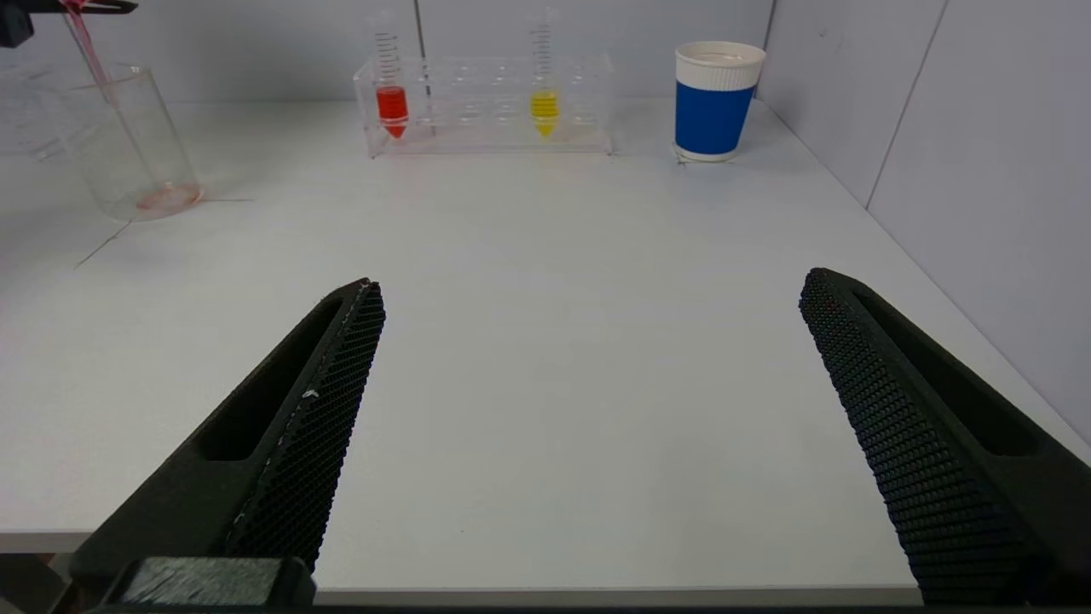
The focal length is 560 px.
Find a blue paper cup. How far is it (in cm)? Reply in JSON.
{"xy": [718, 65], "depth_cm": 45.4}
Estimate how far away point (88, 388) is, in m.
0.294
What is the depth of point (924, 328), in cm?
32.8
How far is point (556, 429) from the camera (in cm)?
26.9
